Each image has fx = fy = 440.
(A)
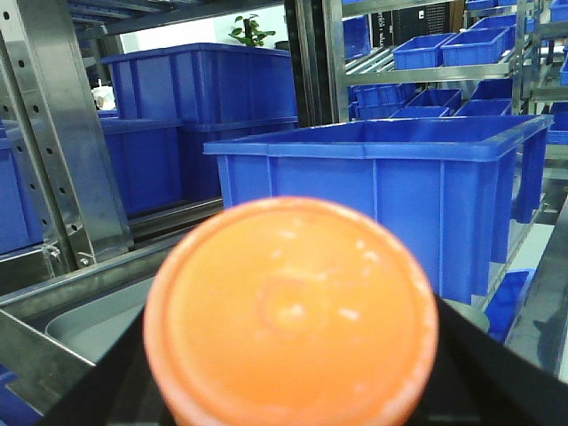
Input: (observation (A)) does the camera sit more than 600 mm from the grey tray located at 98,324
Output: no
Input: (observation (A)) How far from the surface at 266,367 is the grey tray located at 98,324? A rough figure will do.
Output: 457 mm
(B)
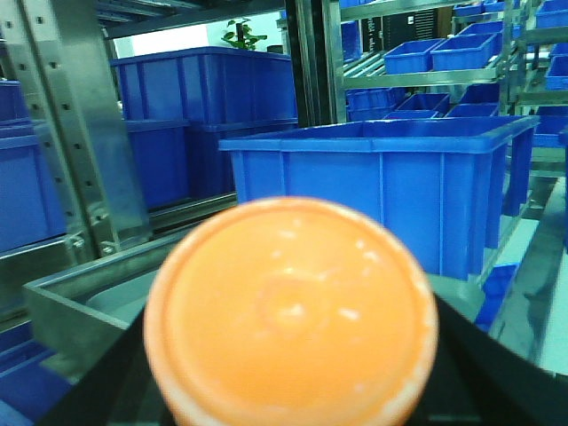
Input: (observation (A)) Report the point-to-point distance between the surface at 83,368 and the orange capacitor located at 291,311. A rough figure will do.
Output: 358 mm
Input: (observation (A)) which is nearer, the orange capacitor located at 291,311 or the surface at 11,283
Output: the orange capacitor located at 291,311
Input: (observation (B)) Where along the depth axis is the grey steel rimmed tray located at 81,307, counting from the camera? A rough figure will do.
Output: 464 mm
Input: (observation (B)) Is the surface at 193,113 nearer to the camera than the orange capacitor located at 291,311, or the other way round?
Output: the orange capacitor located at 291,311
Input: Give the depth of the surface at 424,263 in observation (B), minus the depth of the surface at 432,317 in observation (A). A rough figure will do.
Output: 420 mm
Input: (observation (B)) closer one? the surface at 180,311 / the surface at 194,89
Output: the surface at 180,311
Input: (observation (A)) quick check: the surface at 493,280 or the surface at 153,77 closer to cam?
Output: the surface at 493,280
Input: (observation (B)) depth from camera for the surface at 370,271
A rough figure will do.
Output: 89 mm
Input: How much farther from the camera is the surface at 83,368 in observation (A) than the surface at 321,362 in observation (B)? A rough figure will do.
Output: 294 mm
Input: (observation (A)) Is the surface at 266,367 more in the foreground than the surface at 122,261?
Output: yes
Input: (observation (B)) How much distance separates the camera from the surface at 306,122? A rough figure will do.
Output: 1111 mm
